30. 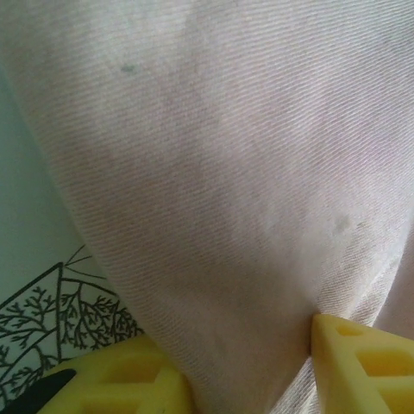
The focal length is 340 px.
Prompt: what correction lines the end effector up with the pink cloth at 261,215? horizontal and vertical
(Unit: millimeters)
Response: left 0, then up 29

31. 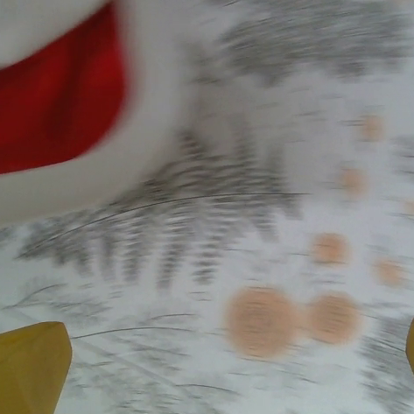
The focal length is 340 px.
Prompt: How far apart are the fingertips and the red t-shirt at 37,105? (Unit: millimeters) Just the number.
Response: 179

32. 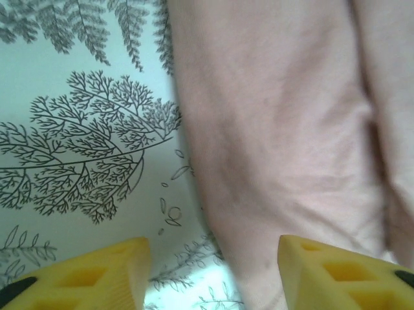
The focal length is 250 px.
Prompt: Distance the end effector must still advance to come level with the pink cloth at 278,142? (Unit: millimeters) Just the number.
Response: 47

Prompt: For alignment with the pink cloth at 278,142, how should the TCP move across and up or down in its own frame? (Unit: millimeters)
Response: right 33, then up 22

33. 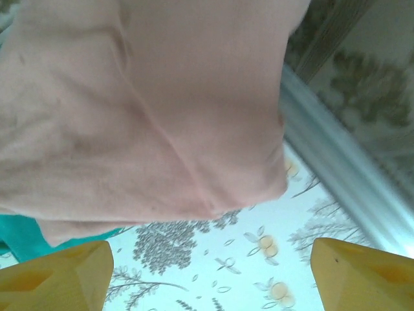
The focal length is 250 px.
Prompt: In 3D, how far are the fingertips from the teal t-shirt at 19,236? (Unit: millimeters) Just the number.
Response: 168

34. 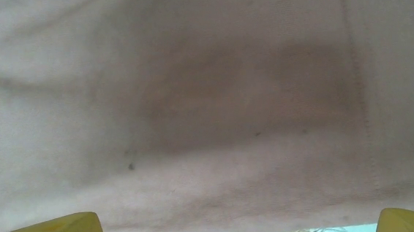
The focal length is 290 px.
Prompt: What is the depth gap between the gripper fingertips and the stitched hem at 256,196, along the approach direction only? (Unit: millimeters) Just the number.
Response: 37

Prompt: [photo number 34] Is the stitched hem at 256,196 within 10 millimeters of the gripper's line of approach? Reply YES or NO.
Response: NO

